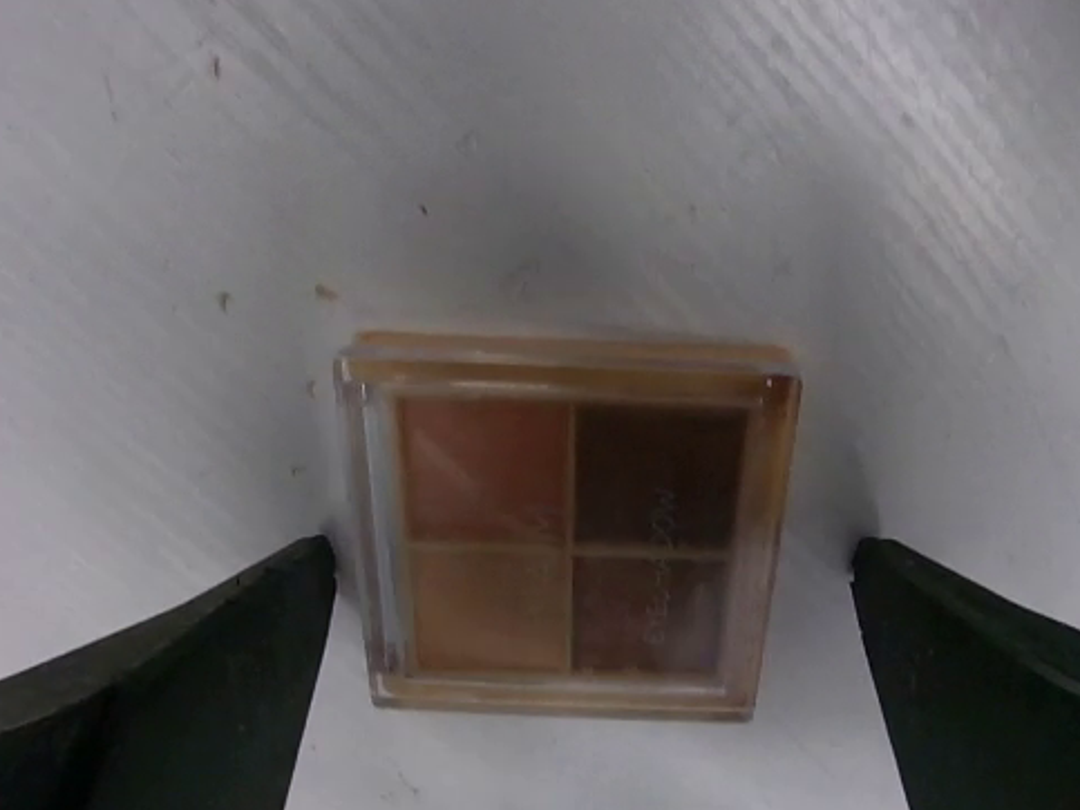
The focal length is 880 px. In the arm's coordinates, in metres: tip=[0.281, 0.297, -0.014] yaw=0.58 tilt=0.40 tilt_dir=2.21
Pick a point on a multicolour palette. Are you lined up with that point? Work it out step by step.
Multicolour palette: pixel (571, 500)
Spot straight below the gripper: (591, 560)
Offset right in the image ≈ -0.002 m
Offset up in the image ≈ 0.015 m
Image right, in the arm's axes = (cos(yaw), sin(yaw)) = (cos(0.58), sin(0.58)) = (0.836, 0.548)
Image up, in the arm's axes = (-sin(yaw), cos(yaw)) = (-0.548, 0.836)
Move = offset right * image right + offset up * image up = -0.002 * (0.836, 0.548) + 0.015 * (-0.548, 0.836) = (-0.010, 0.011) m
Target = tip + move = (0.281, 0.297) + (-0.010, 0.011) = (0.271, 0.308) m
Distance to move = sqrt((-0.010)^2 + 0.011^2) = 0.015 m
Lined up (within 0.02 m)? 0.015 < 0.02, so yes
